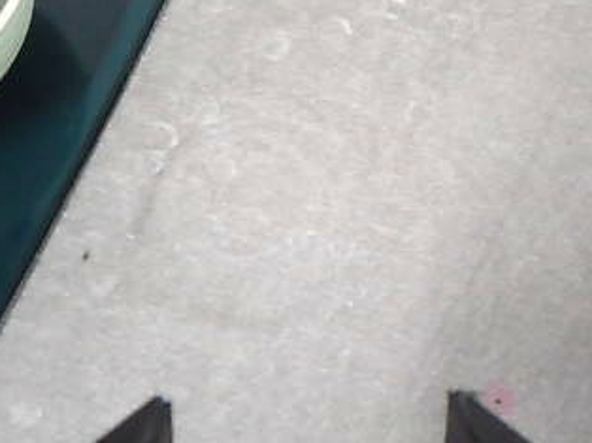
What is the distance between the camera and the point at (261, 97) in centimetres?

Approximately 34.8 cm.

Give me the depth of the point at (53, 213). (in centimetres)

Approximately 32.2 cm.

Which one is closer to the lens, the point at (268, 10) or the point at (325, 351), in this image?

The point at (325, 351).

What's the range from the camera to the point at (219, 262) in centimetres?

Approximately 31.9 cm.

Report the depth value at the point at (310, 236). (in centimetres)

Approximately 32.4 cm.

